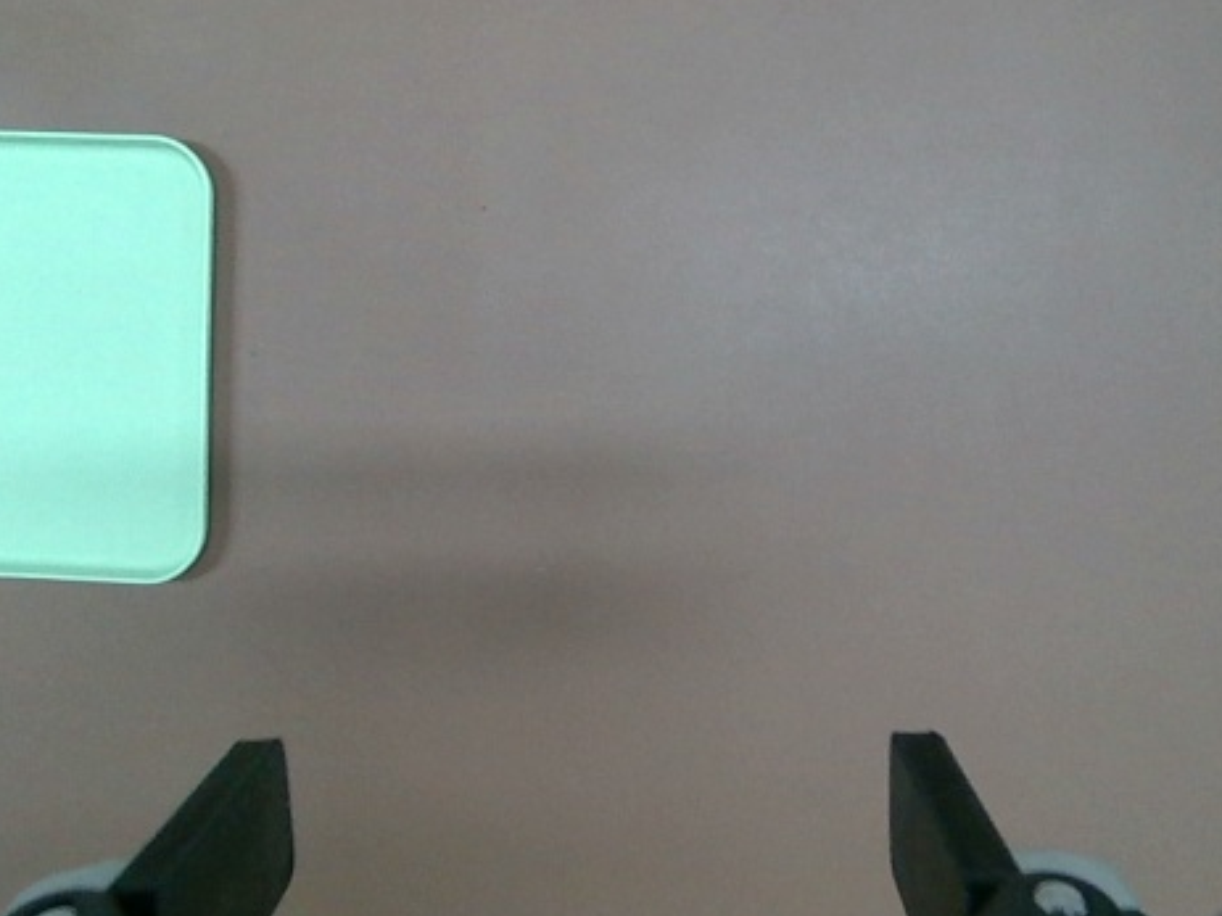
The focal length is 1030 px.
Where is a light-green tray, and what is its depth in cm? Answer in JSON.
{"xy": [9, 283], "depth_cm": 60.7}
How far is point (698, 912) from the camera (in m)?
0.611
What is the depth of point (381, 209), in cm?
60.1
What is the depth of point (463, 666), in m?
0.610
